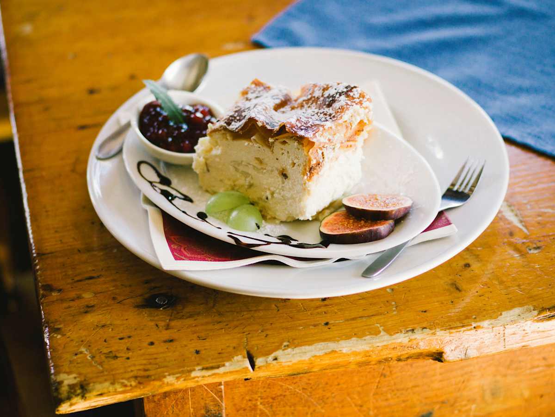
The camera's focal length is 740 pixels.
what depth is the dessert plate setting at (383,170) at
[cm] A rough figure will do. About 51 cm.
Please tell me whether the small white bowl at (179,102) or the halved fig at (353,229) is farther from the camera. The small white bowl.
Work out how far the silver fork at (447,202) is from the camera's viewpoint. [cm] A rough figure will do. About 48 cm.
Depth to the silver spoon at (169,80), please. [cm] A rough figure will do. About 62 cm.
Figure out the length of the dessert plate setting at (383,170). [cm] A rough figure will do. About 28 cm.
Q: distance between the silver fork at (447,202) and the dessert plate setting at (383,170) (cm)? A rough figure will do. About 5 cm.
